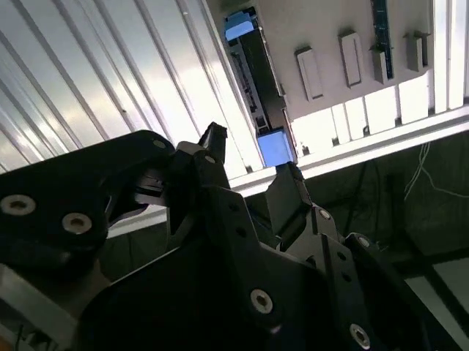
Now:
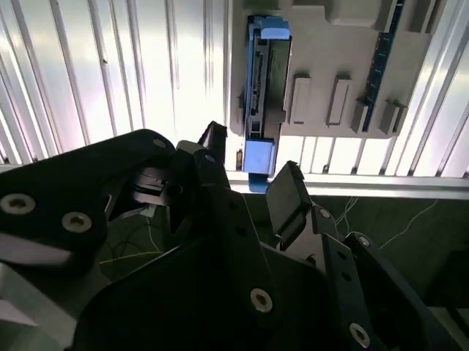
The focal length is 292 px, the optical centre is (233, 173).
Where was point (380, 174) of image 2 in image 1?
[430, 114]
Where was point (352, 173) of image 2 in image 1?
[397, 125]
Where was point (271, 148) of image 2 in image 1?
[283, 136]
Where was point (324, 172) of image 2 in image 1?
[365, 134]
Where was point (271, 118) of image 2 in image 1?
[272, 108]
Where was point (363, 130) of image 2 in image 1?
[389, 77]
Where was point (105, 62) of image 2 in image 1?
[125, 111]
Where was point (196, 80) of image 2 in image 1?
[206, 96]
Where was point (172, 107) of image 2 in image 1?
[195, 128]
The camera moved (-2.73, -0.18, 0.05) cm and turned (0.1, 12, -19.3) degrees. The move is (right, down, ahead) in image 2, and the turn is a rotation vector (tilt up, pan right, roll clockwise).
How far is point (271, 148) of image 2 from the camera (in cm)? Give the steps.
In image 1: (283, 136)
Lens distortion: small
Corrected for the turn = (283, 136) rotated by (-0.1, -12, 19.3) degrees = (232, 145)
Shift in x = 232 - 271 = -39 px
Pixels from centre = 232 - 233 = -1 px
Depth = (focal length * move right - pixels from centre * move ahead) / shift = (292 * (-2.73) - (-1) * 0.05) / (-39) = (-797.16 - (-0.05)) / (-39) = -797.11 / (-39) = 20.4 cm
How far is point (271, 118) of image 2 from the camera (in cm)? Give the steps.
In image 1: (272, 108)
Lens distortion: small
Corrected for the turn = (272, 108) rotated by (-0.1, -12, 19.3) degrees = (231, 116)
Shift in x = 231 - 271 = -40 px
Pixels from centre = 231 - 233 = -2 px
Depth = (focal length * move right - pixels from centre * move ahead) / shift = (292 * (-2.73) - (-2) * 0.05) / (-40) = (-797.16 - (-0.1)) / (-40) = -797.06 / (-40) = 19.9 cm
